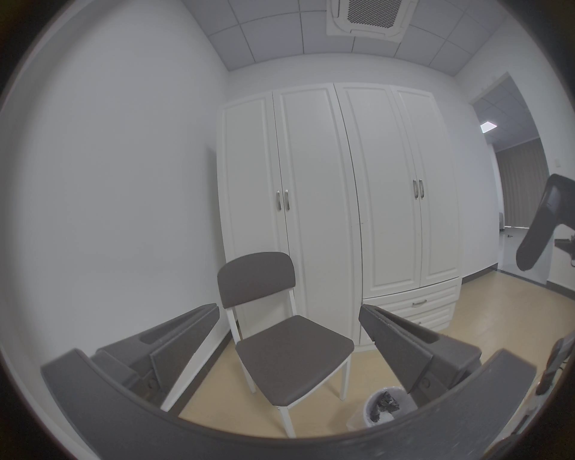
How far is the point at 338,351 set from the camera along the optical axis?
18.74 inches

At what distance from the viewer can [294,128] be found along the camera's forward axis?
79.3 centimetres

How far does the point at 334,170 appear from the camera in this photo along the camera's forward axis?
784 millimetres

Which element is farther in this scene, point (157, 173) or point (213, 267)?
point (213, 267)

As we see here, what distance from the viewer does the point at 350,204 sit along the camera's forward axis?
30.92 inches

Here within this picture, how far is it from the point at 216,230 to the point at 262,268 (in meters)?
0.711

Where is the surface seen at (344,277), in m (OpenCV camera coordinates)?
(0.320, 0.261, 0.819)

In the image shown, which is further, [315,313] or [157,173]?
[315,313]

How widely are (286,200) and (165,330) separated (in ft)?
2.643

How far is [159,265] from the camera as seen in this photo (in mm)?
635

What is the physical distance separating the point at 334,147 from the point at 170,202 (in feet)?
3.156

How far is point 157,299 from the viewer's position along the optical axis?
0.582 meters

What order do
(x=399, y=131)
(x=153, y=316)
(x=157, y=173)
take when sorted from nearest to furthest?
(x=153, y=316) < (x=157, y=173) < (x=399, y=131)

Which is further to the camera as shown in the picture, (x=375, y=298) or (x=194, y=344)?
(x=375, y=298)

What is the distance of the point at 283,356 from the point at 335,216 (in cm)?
68.9

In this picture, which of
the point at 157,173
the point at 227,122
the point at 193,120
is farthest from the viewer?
the point at 193,120

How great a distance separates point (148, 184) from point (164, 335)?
873 mm

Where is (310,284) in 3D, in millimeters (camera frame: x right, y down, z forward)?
(135, 299, 847)

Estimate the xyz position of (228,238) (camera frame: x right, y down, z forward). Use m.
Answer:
(-0.346, 0.045, 0.894)

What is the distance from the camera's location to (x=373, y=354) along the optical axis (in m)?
0.791

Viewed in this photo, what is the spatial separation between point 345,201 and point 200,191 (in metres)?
0.983

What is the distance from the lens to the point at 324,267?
0.830 meters

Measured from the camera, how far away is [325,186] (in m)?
0.797
